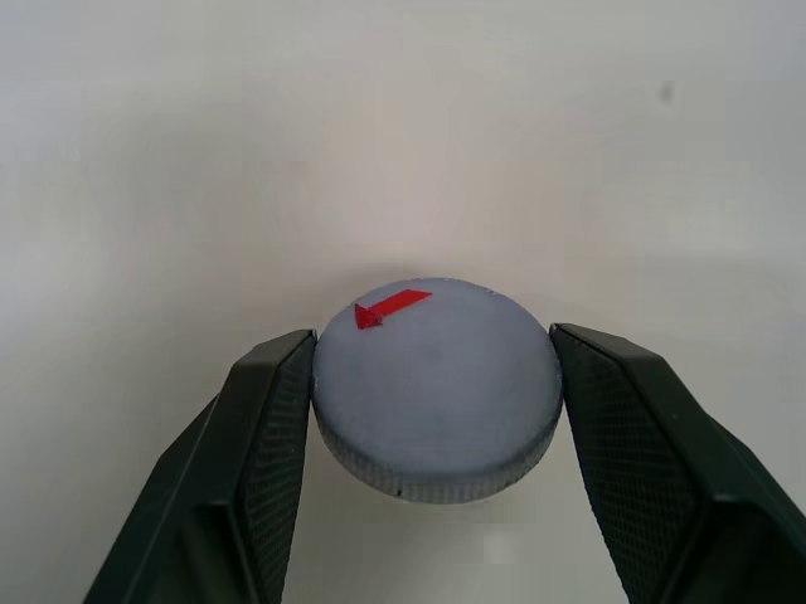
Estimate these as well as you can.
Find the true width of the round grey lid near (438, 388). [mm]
I'd put it at 45 mm.
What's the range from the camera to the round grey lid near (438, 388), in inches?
The camera is 3.4 in from the round grey lid near (438, 388).
